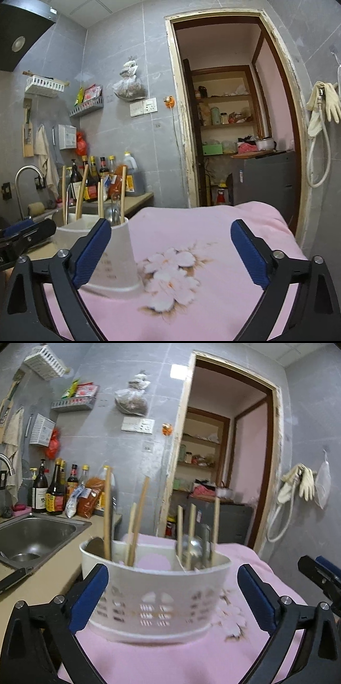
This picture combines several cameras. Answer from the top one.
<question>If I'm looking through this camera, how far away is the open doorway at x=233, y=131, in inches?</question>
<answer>It's roughly 79 in from the lens.</answer>
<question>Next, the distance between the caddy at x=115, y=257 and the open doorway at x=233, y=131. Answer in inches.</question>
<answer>About 85 in.</answer>
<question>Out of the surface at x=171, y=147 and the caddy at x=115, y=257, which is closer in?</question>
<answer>Should be the caddy at x=115, y=257.</answer>
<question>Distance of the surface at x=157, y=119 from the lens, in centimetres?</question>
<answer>That's 89 cm.</answer>
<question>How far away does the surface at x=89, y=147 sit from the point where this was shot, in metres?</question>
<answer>That's 1.04 m.</answer>
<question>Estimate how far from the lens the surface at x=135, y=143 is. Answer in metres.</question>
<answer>It's 0.94 m away.</answer>
